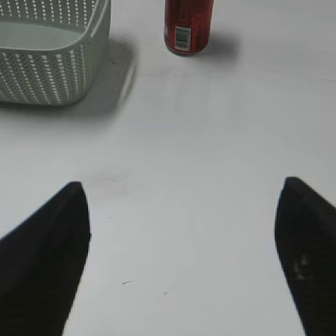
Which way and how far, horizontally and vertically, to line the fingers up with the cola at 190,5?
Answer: Roughly 0.012 m right and 0.024 m up.
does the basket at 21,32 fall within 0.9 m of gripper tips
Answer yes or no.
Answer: Yes
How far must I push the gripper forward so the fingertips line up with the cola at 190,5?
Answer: Around 0.330 m forward.
